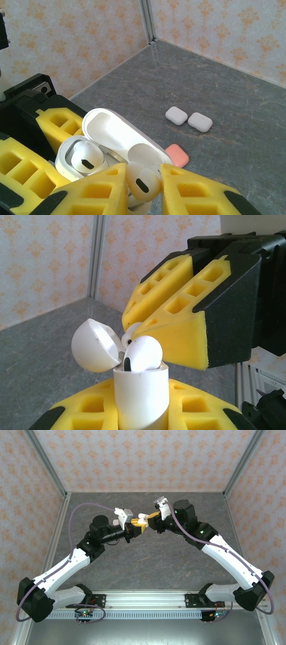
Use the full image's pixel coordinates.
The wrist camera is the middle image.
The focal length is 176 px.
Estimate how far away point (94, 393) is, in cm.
7.0
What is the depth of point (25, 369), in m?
0.439
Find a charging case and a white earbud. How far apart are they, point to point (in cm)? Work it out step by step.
Charging case: at (140, 389), depth ≈ 5.7 cm
White earbud: at (144, 354), depth ≈ 6.5 cm
Offset in the image plane ≈ 1.0 cm
Depth offset = 6.5 − 5.7 = 0.8 cm
Total distance = √(offset in the image plane² + depth offset²) = √(1.0² + 0.8²) = 1.3 cm
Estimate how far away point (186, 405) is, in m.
0.069
